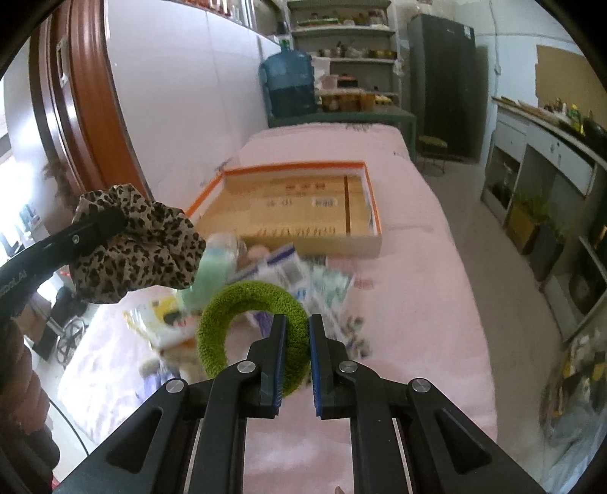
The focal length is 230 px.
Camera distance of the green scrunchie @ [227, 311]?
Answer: approx. 13.8 cm
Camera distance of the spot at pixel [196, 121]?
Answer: approx. 51.1 cm
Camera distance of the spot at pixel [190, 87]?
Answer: approx. 45.1 cm
